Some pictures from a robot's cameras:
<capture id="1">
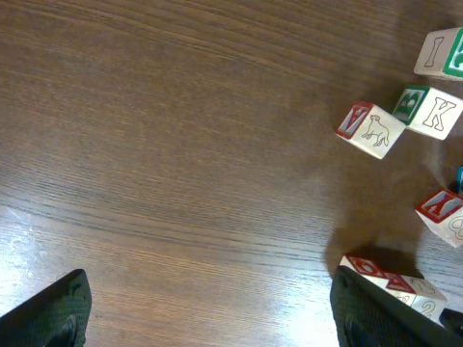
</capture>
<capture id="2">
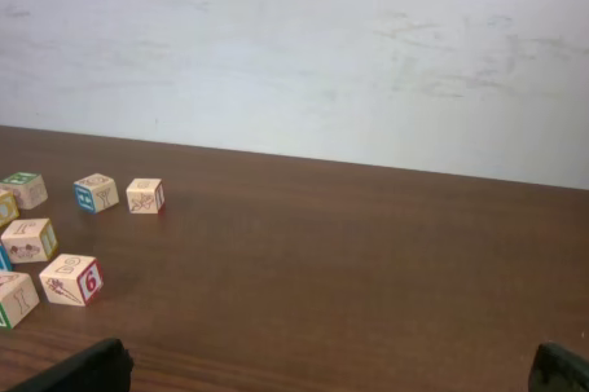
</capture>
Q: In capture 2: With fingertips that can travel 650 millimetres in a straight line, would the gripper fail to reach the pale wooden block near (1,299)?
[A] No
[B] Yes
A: A
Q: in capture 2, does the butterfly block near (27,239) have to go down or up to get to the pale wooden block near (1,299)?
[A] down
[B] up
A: A
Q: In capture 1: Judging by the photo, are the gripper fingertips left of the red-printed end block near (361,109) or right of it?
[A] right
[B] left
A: B
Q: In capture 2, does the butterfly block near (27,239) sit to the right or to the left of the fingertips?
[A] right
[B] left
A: B
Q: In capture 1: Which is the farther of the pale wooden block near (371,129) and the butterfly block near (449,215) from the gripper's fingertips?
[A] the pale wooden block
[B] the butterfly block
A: B
